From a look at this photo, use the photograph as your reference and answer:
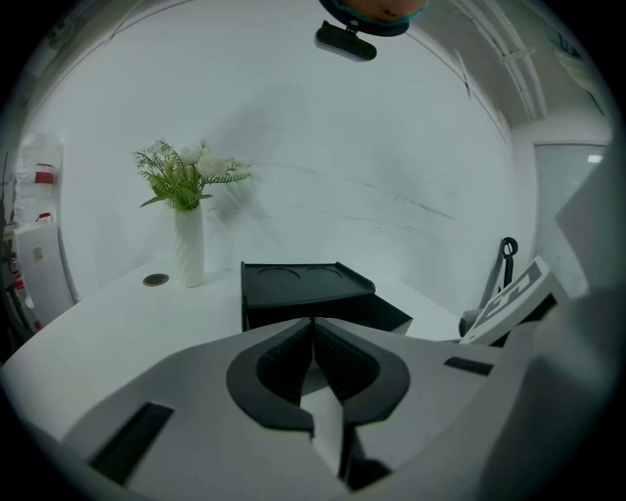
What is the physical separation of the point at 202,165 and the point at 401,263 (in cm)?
60.1

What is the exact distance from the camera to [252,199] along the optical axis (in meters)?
0.341

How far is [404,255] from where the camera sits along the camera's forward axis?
47.7 cm

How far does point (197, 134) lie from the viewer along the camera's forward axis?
0.265 metres

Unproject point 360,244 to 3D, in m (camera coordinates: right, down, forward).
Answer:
(0.144, -0.016, 0.430)

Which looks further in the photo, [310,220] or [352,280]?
[310,220]

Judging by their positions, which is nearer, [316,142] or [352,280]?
[352,280]

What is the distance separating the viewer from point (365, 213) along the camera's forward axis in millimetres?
410

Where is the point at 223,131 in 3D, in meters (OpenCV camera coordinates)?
(-0.224, -0.299, 0.281)

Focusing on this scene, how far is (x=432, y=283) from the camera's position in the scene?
1.808 feet

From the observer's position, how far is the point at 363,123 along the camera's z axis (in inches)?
13.53

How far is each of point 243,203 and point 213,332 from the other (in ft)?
0.944

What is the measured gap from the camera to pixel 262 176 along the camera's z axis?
332mm

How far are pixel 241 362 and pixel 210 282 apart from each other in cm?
32.8

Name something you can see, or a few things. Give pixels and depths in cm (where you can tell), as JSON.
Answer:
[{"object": "drawer", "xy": [380, 315]}, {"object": "box", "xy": [303, 284], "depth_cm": 24.4}, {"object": "small round disc", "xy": [155, 280]}]

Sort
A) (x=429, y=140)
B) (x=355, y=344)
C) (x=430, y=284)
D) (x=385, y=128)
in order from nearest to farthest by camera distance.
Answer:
(x=355, y=344)
(x=385, y=128)
(x=429, y=140)
(x=430, y=284)

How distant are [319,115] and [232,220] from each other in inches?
14.29

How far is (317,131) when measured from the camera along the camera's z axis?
1.077 feet
